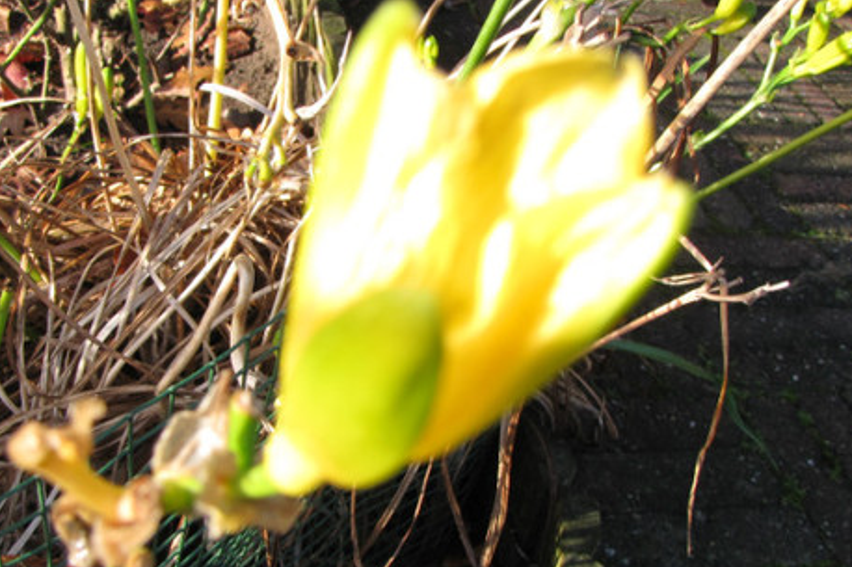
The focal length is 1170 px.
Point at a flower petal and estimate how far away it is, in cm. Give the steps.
Location: (358, 393)
Opposite edges: (291, 493), (425, 292)
Apparent span = √((425 - 291)² + (493 - 292)²) = 242 px
Physical span ≈ 2.3 cm
Depth = focal length · physical span / apparent span = 1170 · 2.3 / 242 = 11.1 cm
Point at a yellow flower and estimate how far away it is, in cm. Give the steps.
Location: (458, 250)
Opposite edges: (283, 491), (596, 56)
Apparent span = √((596 - 283)² + (491 - 56)²) = 536 px
Physical span ≈ 5.1 cm
Depth = focal length · physical span / apparent span = 1170 · 5.1 / 536 = 11.1 cm
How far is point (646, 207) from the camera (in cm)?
11.0
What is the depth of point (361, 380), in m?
0.11
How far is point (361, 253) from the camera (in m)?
0.11
